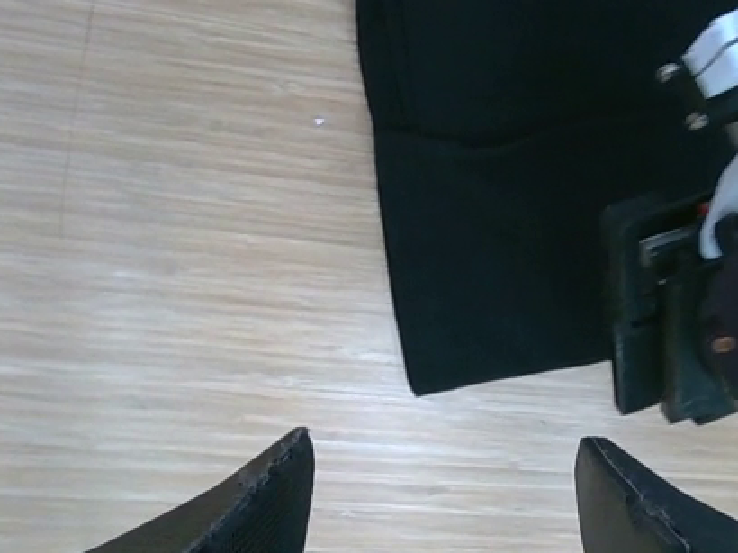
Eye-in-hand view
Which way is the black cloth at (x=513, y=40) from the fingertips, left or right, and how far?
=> right: 1.1 inches
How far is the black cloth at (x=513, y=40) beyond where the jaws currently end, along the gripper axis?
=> 9.9 inches
